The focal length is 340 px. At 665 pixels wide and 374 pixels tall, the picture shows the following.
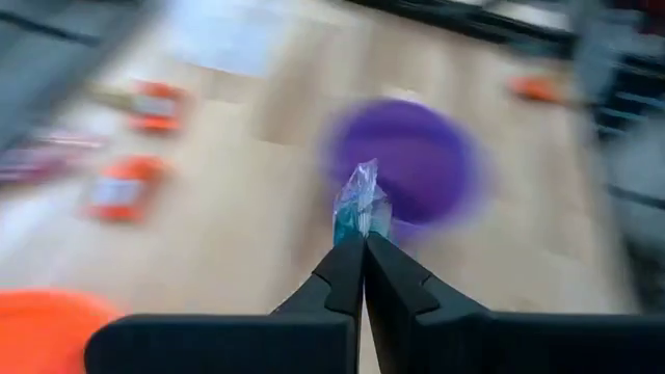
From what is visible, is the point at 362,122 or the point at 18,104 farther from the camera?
the point at 18,104

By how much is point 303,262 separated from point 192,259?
114 mm

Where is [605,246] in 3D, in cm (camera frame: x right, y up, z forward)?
(34.8, -7.3, 42.8)

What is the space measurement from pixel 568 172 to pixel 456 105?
0.622 ft

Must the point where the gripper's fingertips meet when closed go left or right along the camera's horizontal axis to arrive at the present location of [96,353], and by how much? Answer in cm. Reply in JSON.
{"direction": "left", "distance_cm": 3.6}

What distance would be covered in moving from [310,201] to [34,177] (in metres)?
0.302

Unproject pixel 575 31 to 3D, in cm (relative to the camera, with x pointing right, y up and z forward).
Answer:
(46.7, 30.7, 64.6)

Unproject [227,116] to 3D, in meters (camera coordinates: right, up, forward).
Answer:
(-0.144, 0.097, 0.449)

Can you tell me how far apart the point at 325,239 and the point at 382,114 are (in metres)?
0.149

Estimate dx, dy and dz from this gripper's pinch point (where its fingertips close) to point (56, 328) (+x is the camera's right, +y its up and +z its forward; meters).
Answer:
(-0.182, -0.067, 0.096)

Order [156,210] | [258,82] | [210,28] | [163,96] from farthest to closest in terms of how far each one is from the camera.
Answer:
1. [210,28]
2. [258,82]
3. [163,96]
4. [156,210]

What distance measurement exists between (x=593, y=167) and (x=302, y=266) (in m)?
0.460

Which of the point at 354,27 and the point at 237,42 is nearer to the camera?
the point at 237,42

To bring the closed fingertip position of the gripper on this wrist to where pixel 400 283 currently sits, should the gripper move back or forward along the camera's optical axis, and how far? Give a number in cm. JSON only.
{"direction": "back", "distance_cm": 3.9}

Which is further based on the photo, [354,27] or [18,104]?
[354,27]

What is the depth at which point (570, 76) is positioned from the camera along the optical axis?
24.26 inches

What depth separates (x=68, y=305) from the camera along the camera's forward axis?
20.8 centimetres

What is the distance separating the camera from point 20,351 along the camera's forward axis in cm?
20.2

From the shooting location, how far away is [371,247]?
0.091 m

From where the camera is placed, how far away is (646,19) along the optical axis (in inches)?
23.20

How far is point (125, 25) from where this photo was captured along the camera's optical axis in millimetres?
499

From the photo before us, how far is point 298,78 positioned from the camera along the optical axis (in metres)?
0.508

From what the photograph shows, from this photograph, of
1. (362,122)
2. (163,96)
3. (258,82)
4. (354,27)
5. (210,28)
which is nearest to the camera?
(362,122)

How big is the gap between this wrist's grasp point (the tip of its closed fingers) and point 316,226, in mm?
277

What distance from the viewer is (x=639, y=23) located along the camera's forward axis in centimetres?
59.1

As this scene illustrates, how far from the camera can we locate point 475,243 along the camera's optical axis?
1.319 ft

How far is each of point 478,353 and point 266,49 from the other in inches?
22.17
